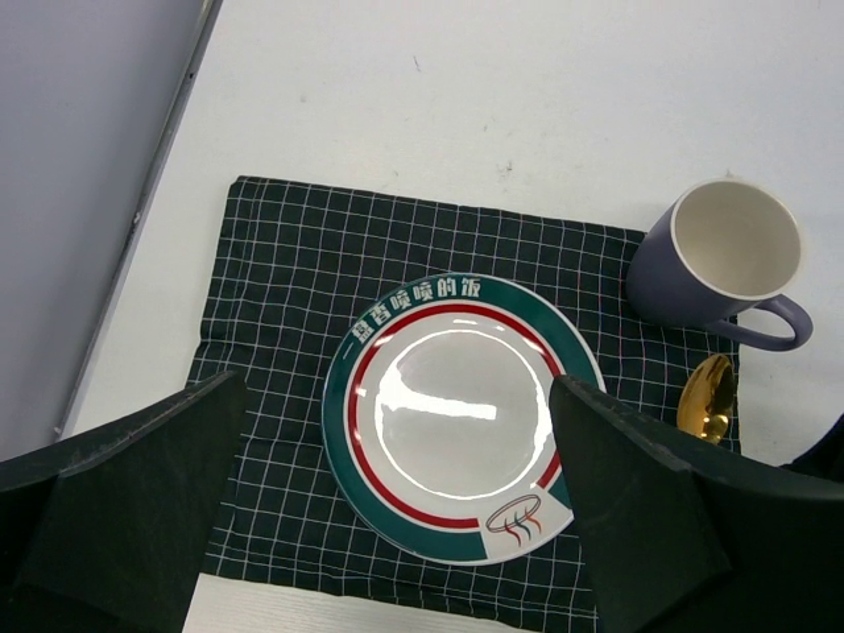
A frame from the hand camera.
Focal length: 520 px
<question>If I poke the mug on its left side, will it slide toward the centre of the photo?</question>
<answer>No.</answer>
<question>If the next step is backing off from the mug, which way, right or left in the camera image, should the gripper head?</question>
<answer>Left.</answer>
